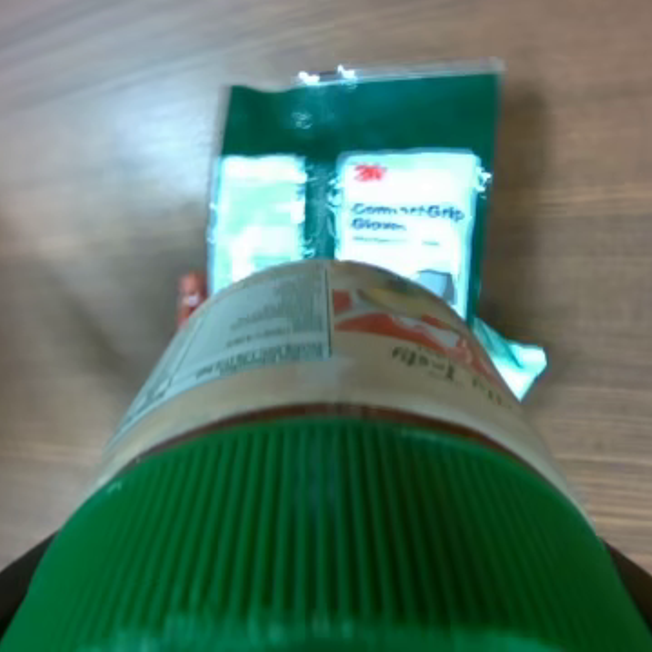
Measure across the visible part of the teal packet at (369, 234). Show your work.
Real span ~ 13.4 cm
Opposite edges: (209, 243), (483, 229)
Span in pixels = sqrt((483 - 209)**2 + (243 - 229)**2) = 274 px
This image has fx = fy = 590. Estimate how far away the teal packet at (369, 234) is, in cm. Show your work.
Depth = focal length * real span / span in pixels = 590 * 13.4 / 274 = 28.9 cm
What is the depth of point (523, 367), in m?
0.273
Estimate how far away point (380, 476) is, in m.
0.061
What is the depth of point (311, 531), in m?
0.055
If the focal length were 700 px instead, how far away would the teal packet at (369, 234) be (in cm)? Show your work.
Depth = focal length * real span / span in pixels = 700 * 13.4 / 274 = 34.2 cm
